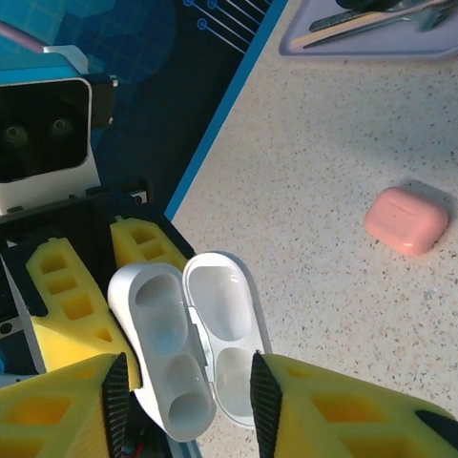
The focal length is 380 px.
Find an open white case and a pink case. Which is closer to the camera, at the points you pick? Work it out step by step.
Open white case: pixel (187, 334), depth ≈ 11.8 cm
Pink case: pixel (408, 219), depth ≈ 27.9 cm
Comparison: 11.8 < 27.9
Closer: open white case
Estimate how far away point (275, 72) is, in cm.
55.6
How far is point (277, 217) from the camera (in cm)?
44.3
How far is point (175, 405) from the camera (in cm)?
11.7
